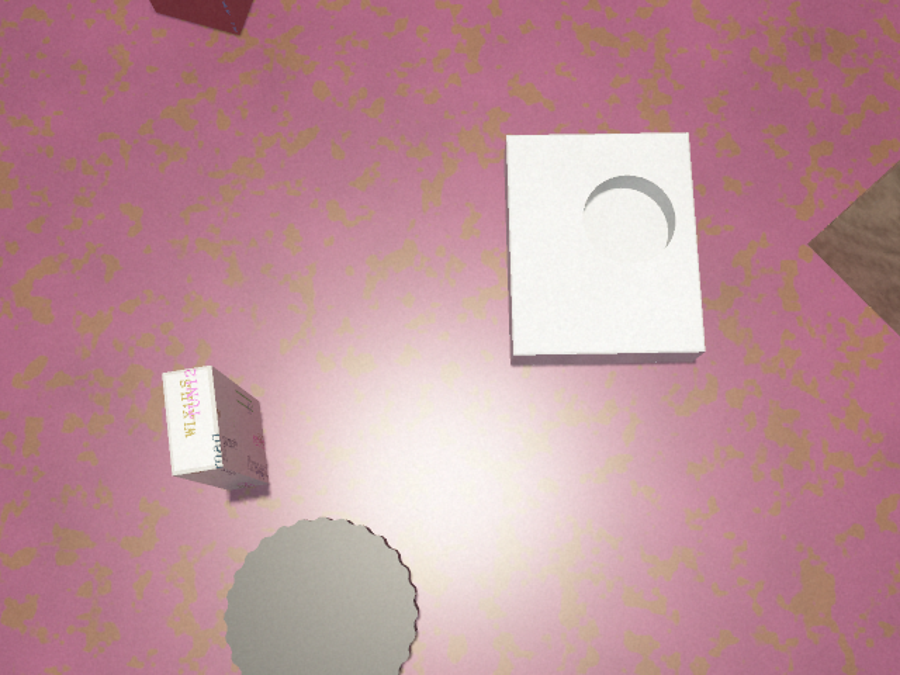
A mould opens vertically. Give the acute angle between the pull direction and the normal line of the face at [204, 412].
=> 1°
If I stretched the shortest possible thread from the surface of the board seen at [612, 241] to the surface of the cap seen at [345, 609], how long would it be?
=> 56 mm
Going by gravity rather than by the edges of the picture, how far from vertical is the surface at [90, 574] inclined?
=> 90°
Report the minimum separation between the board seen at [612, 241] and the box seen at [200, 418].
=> 67 mm
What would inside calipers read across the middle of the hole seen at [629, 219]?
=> 24 mm
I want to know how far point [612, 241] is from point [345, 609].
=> 118 mm
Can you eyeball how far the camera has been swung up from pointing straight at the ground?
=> 12°
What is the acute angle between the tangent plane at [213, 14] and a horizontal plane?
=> 90°
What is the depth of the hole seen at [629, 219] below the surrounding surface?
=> 9 mm
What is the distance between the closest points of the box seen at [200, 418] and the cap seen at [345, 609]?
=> 13 mm
